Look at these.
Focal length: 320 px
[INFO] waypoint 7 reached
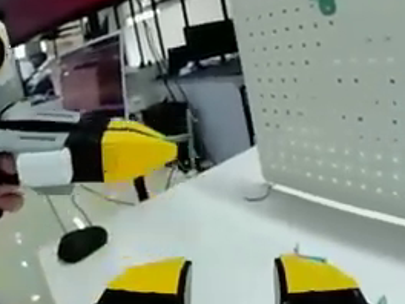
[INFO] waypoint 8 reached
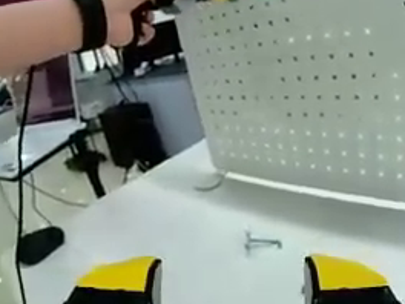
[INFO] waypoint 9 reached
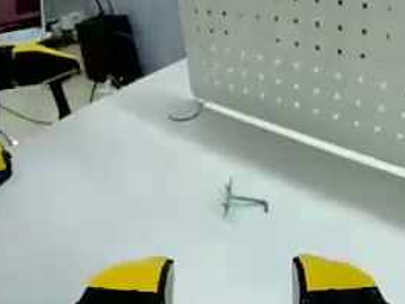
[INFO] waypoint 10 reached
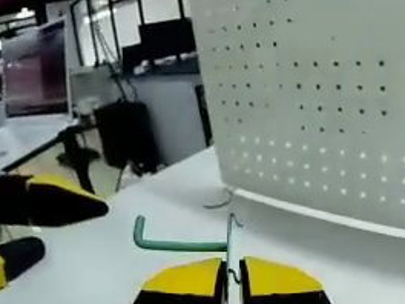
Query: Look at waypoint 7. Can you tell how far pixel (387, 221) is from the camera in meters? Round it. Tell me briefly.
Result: Its depth is about 0.4 m.
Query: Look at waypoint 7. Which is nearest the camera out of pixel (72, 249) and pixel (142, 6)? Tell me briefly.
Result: Pixel (72, 249) is nearer.
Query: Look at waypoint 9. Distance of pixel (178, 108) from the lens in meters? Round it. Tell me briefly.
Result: That's 0.5 m.
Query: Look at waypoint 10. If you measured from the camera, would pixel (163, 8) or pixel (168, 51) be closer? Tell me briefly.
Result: Pixel (168, 51) is closest.
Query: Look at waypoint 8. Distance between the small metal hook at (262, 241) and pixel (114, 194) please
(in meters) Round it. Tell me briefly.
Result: 0.4 m or so.
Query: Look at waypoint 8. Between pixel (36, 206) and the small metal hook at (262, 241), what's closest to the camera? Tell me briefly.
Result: The small metal hook at (262, 241), by the look of it.
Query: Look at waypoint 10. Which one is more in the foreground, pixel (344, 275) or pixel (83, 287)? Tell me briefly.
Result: Pixel (344, 275).
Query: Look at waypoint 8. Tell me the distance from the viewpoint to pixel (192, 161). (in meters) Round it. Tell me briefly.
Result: Somewhere near 0.7 m.
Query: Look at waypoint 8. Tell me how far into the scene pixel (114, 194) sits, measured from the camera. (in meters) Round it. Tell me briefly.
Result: Roughly 0.7 m.
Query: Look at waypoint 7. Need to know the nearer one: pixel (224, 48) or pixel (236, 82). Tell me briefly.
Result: It looks like pixel (236, 82) is nearer.
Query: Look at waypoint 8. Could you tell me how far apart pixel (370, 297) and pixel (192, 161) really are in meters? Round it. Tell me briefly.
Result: That's roughly 0.6 m.
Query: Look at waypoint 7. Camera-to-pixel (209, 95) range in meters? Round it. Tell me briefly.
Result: Looks like 2.6 m.
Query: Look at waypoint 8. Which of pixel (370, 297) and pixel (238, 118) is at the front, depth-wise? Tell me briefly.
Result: Pixel (370, 297) is closer to the camera.
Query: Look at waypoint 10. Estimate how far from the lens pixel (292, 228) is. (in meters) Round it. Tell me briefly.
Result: I'd estimate 0.4 m.
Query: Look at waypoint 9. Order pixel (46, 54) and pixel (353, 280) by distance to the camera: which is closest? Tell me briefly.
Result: Pixel (353, 280) is the nearer one.
